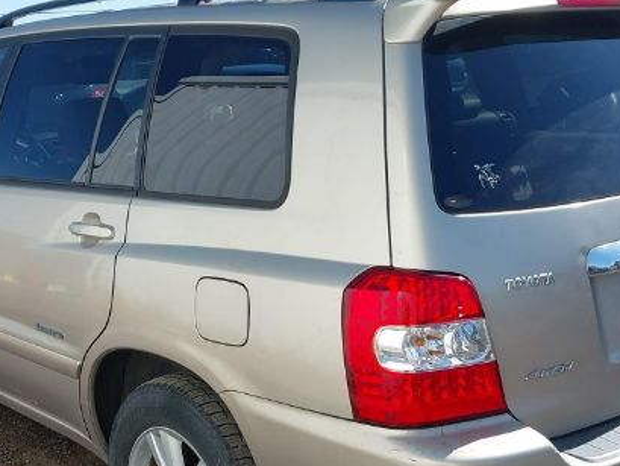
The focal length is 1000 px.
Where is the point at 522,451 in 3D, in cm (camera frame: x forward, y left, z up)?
(228, -48, -50)

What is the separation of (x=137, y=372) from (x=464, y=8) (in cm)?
152

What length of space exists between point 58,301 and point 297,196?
3.61ft

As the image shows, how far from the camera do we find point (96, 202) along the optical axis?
3.15m

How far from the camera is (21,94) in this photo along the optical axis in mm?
3755

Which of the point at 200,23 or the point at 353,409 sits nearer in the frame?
the point at 353,409

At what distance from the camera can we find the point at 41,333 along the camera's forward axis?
11.1 ft

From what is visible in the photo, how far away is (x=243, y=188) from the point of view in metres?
2.72

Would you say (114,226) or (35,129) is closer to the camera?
(114,226)

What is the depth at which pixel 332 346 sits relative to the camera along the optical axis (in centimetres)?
237

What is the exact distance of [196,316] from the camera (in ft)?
8.88

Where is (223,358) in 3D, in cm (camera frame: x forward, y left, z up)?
(263, 23, -33)

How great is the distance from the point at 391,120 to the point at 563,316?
62 centimetres

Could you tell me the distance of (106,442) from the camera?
10.8 feet

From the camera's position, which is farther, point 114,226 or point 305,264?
point 114,226

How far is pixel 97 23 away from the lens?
137 inches

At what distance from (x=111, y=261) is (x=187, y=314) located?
40 centimetres

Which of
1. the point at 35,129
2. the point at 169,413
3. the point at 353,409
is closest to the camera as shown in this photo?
the point at 353,409

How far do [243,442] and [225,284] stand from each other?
0.43 metres

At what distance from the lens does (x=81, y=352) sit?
3.19 metres

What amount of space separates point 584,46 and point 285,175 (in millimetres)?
877

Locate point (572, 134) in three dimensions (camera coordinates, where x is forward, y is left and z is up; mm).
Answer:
(2610, -666, 248)

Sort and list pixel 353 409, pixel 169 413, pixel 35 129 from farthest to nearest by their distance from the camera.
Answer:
pixel 35 129, pixel 169 413, pixel 353 409
